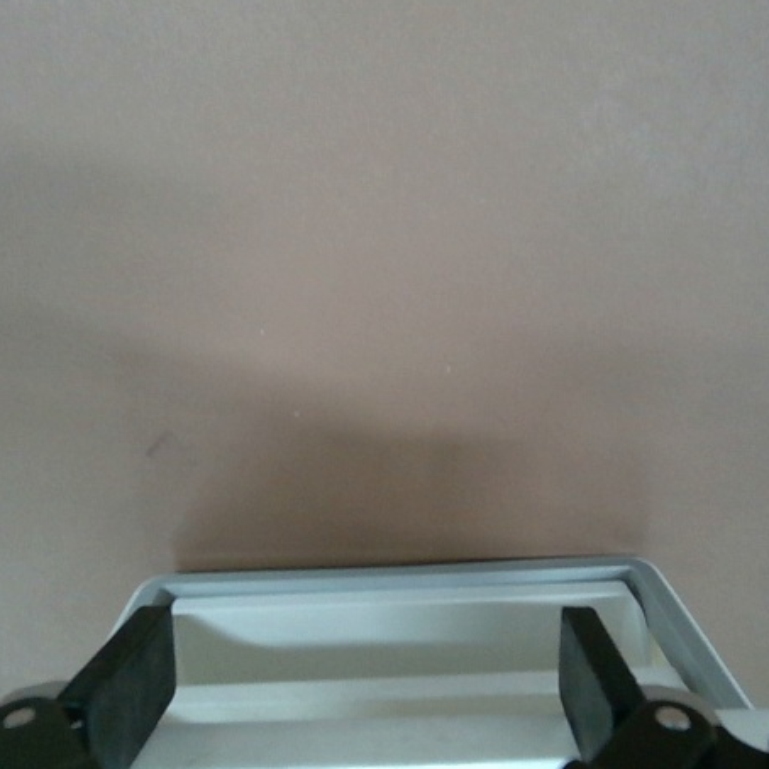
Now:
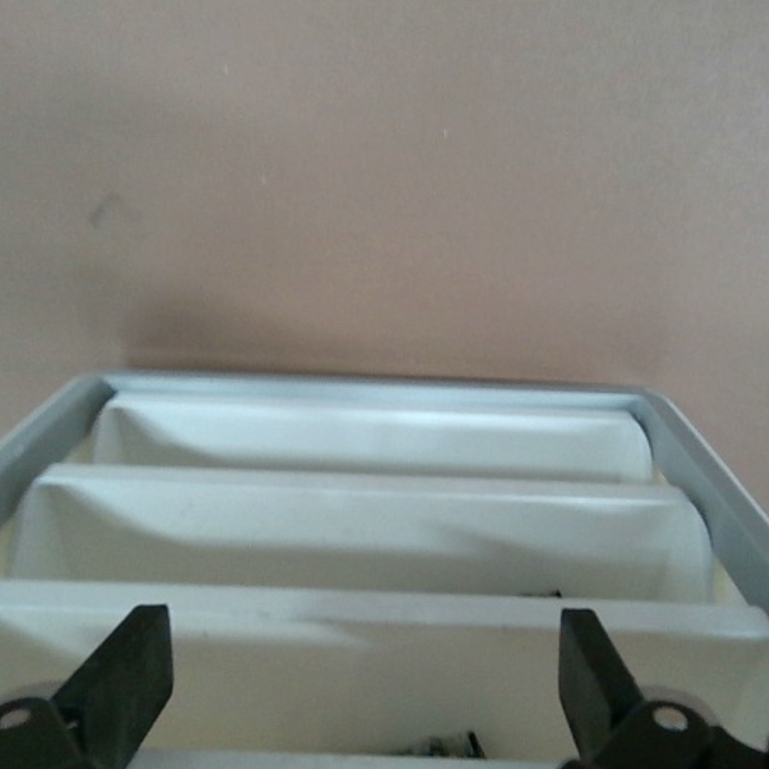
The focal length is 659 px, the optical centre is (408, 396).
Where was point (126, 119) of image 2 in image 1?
[178, 375]
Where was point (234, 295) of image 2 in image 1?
[272, 505]
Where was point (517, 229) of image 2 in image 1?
[511, 438]
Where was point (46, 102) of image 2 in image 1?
[111, 366]
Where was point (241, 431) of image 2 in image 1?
[284, 623]
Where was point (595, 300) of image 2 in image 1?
[582, 488]
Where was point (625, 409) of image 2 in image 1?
[620, 578]
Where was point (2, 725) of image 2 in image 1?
on the gripper
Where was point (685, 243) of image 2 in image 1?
[653, 439]
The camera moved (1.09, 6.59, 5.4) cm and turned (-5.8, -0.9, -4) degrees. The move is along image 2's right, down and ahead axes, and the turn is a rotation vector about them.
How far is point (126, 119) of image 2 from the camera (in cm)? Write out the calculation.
In image 1: (178, 375)
Lens distortion: small
With the camera's turn undone = (178, 375) rotated by (5.8, 0.9, 4) degrees = (192, 292)
Shift in y = 292 − 119 = 173 px
Pixels from centre = 292 − 396 = -104 px
Depth = (focal length × move down − pixels from centre × move ahead) ÷ shift = (659 × 6.59 − (-104) × 5.4) ÷ 173 = (4342.81 − (-561.6)) ÷ 173 = 4904.41 ÷ 173 = 28.3 cm
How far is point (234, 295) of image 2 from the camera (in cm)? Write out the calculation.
In image 1: (272, 505)
Lens distortion: small
With the camera's turn undone = (272, 505) rotated by (5.8, 0.9, 4) degrees = (279, 428)
Shift in y = 428 − 295 = 133 px
Pixels from centre = 428 − 396 = 32 px
Depth = (focal length × move down − pixels from centre × move ahead) ÷ shift = (659 × 6.59 − 32 × 5.4) ÷ 133 = (4342.81 − 172.8) ÷ 133 = 4170.01 ÷ 133 = 31.4 cm
